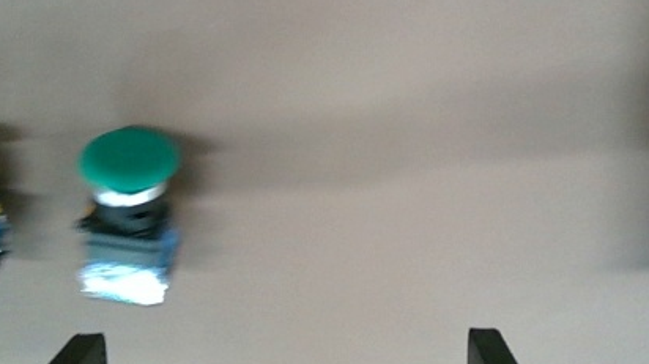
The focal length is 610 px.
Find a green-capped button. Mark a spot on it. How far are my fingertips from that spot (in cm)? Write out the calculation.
Where the fingertips would meet: pixel (291, 345), depth ≈ 16.4 cm
Green-capped button: pixel (126, 161), depth ≈ 25.1 cm
Ahead = object depth − fingertip depth = 25.1 − 16.4 = 8.7 cm
Right of the fingertips ≈ -7.3 cm
Down from the fingertips ≈ -4.3 cm
Straight-line distance = √(ahead² + right² + down²) = √(8.7² + (-7.3)² + (-4.3)²) = 12.1 cm
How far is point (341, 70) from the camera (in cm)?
25.5
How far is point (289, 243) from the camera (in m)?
0.300
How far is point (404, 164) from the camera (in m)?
0.276
